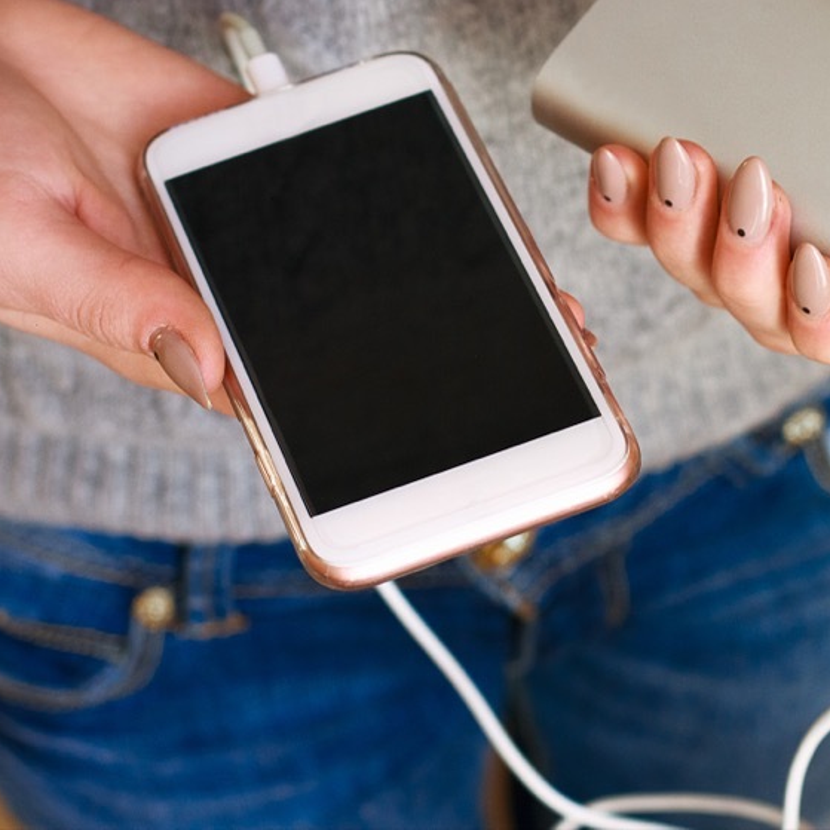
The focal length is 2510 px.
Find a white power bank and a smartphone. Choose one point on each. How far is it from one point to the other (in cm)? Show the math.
White power bank: pixel (792, 95), depth ≈ 59.2 cm
Smartphone: pixel (383, 321), depth ≈ 60.3 cm
Difference in the image plane ≈ 11.1 cm
Depth difference = 60.3 − 59.2 = 1.1 cm
Straight-line distance = √(difference in the image plane² + depth difference²) = √(11.1² + 1.1²) = 11.2 cm
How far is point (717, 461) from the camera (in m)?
0.739
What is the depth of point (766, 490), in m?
0.744
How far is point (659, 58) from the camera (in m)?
0.608
